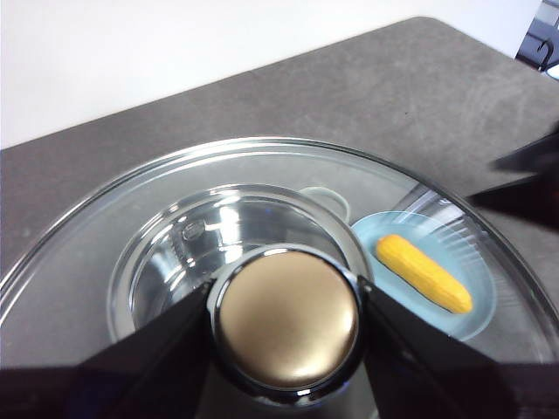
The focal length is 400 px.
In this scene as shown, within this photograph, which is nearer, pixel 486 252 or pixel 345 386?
pixel 345 386

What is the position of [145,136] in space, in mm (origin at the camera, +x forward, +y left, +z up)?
(694, 245, 128)

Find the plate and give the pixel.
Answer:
(384, 229)

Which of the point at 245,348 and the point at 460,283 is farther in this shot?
the point at 460,283

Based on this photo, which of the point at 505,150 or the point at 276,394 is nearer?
the point at 276,394

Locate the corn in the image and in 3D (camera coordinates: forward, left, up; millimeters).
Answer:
[424,273], at (495, -172, -79)

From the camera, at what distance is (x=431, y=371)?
77 millimetres

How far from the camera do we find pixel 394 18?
1.010 meters

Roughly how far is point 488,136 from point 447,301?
0.379m

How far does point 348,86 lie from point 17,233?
2.075ft

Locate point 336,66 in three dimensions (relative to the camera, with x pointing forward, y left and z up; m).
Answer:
(0.863, -0.110, 0.312)

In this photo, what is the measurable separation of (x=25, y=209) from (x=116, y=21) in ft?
1.070

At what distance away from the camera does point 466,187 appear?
0.634m

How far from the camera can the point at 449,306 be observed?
0.482 metres

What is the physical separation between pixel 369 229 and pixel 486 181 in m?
0.233

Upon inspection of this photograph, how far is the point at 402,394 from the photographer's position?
90mm

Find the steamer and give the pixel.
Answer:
(175, 263)

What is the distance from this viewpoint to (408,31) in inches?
38.72

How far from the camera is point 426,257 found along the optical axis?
0.516m

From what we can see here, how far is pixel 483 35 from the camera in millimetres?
1302

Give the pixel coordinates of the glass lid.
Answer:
(454, 210)
